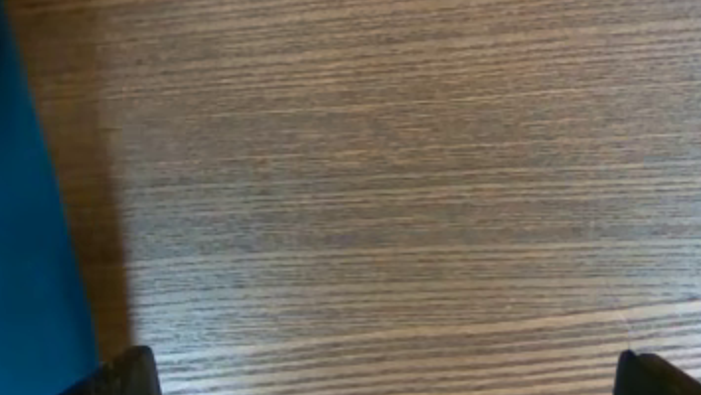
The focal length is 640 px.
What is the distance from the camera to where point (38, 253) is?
212 millimetres

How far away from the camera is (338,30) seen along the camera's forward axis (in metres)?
0.192

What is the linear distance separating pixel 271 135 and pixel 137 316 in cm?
8.0

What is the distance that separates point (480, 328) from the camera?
0.712 feet

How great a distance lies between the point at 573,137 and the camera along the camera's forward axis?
19.5 cm

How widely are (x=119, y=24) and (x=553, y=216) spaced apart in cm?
14.8

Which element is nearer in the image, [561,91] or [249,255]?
[561,91]

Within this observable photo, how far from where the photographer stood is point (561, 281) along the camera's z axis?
0.209 metres

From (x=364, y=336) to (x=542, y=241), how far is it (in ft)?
0.222

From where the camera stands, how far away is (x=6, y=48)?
0.198m

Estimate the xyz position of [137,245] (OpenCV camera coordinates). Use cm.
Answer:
(-7.0, 1.5, 21.9)

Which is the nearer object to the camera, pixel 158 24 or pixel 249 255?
pixel 158 24

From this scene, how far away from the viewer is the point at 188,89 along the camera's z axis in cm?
20.1

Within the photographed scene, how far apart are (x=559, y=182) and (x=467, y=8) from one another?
0.062 meters

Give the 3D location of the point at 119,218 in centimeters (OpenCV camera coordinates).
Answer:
(-7.5, 0.6, 21.6)

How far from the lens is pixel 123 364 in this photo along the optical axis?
0.287ft

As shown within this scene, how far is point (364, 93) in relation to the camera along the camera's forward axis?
197 mm

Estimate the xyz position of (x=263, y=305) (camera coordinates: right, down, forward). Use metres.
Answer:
(-0.029, 0.036, 0.221)

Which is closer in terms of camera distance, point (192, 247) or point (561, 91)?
point (561, 91)

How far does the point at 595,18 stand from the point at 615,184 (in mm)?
53

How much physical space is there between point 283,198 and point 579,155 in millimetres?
95
